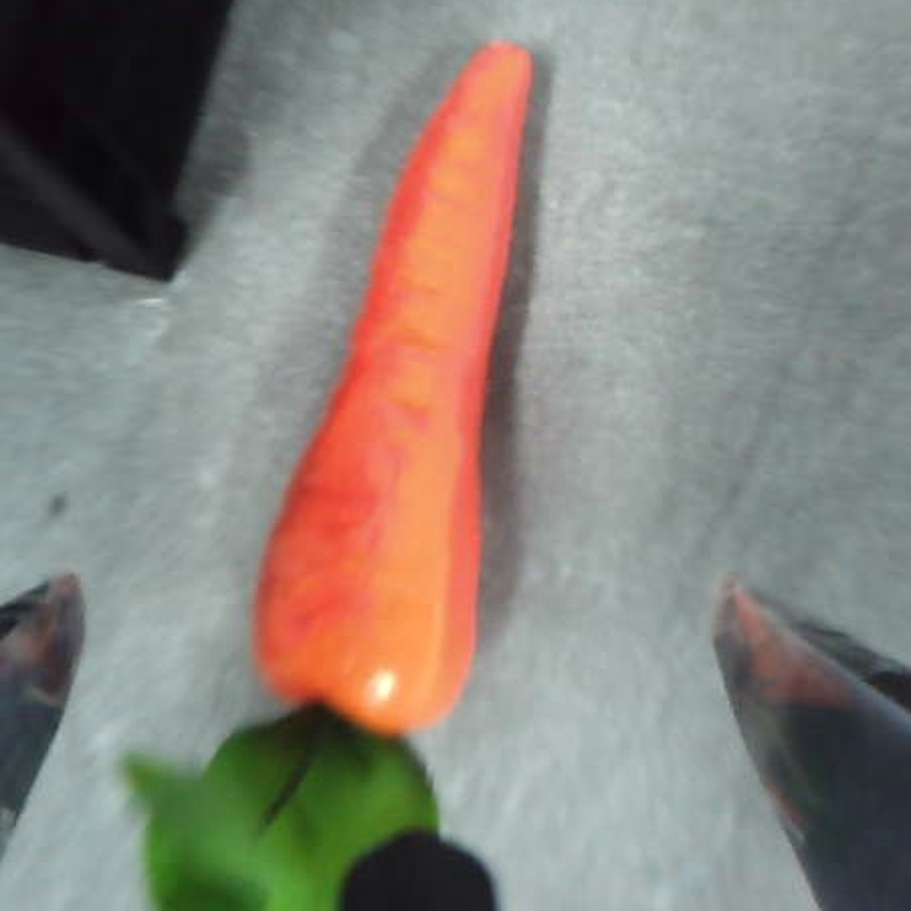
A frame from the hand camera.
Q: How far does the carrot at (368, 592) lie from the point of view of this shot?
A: 15.5 centimetres
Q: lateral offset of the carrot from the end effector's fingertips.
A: Left by 0.6 centimetres
